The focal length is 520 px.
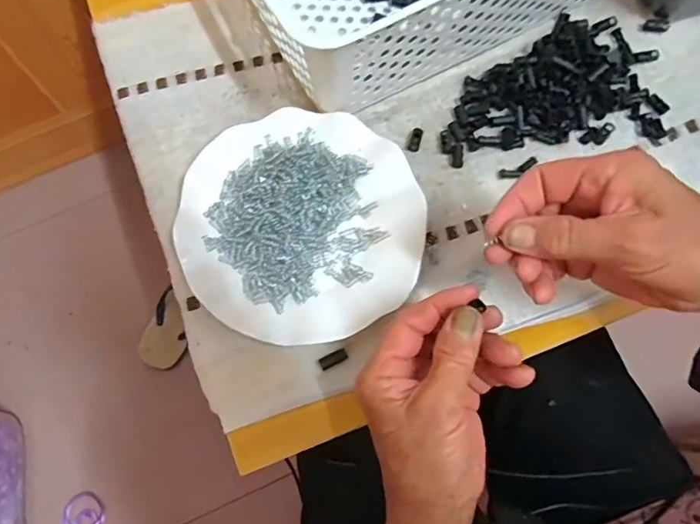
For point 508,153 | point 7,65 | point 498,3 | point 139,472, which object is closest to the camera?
point 498,3

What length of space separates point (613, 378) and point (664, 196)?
0.23 m

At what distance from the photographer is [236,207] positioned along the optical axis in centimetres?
39.6

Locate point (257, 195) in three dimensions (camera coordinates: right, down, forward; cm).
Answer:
(-7.2, -5.2, 39.5)

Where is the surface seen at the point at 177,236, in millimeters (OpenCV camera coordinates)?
(-130, -19, 379)

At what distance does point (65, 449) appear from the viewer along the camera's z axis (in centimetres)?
81.6

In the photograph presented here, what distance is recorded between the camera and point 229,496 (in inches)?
32.20

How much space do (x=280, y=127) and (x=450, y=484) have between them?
28.6 cm

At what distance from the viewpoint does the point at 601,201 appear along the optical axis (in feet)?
0.93

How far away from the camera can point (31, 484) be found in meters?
0.78

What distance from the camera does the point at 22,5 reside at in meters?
0.64

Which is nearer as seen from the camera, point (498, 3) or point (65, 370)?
point (498, 3)

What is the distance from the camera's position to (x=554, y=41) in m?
0.45

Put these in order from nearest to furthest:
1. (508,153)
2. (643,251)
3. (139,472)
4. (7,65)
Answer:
(643,251)
(508,153)
(7,65)
(139,472)

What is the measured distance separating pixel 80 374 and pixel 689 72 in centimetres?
91.4

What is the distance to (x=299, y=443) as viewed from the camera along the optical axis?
36.4 centimetres

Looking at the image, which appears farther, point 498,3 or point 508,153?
point 508,153

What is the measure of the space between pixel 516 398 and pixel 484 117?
0.24m

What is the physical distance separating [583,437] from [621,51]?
0.32m

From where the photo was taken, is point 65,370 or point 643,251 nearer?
point 643,251

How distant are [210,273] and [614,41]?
392 mm

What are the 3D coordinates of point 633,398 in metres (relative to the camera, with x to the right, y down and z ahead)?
(0.234, 0.114, 0.447)

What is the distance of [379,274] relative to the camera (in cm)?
38.4
